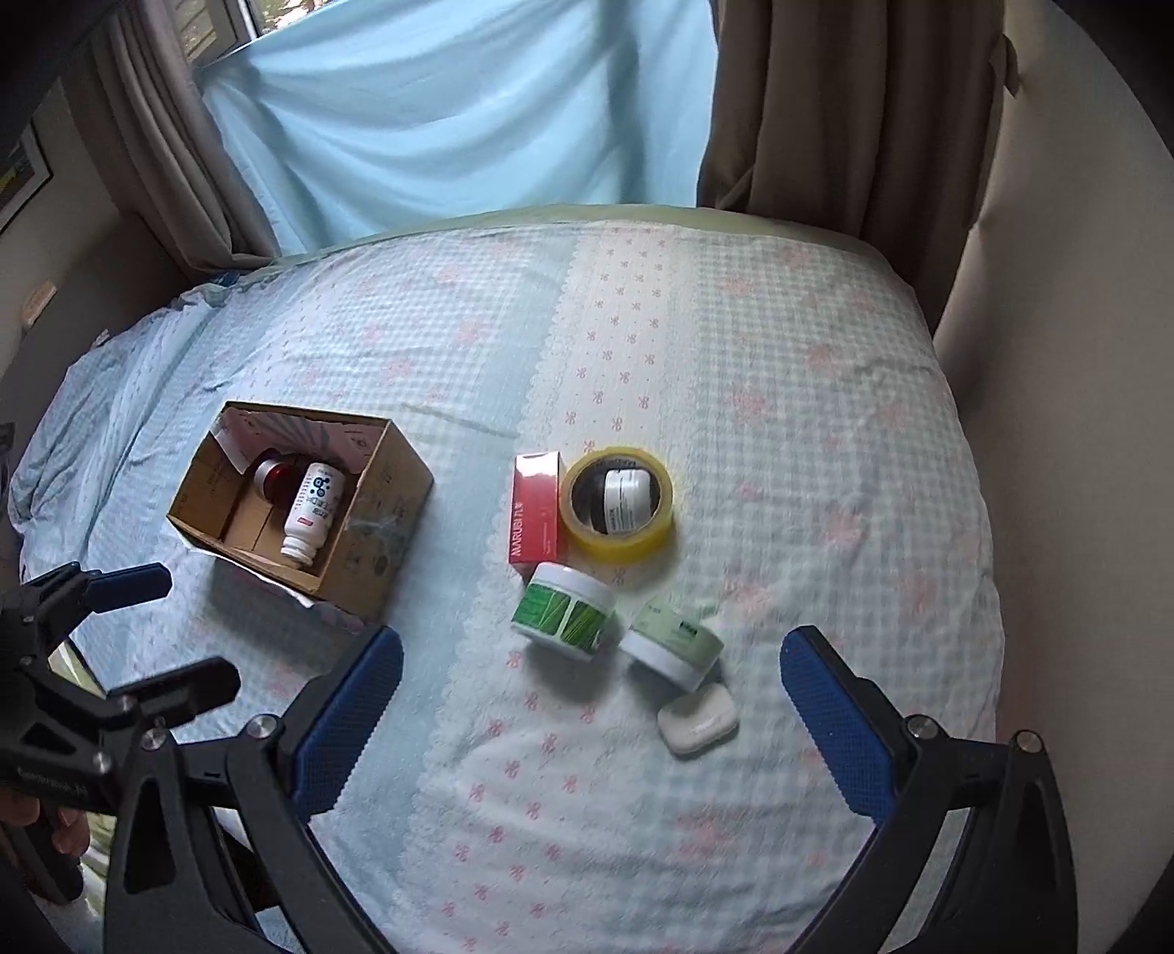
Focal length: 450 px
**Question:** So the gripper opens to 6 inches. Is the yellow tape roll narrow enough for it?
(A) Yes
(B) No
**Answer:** A

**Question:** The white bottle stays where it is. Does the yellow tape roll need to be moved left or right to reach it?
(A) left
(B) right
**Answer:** A

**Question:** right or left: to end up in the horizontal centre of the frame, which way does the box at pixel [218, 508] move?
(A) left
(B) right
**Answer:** B

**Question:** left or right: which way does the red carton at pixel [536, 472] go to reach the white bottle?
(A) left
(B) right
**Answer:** A

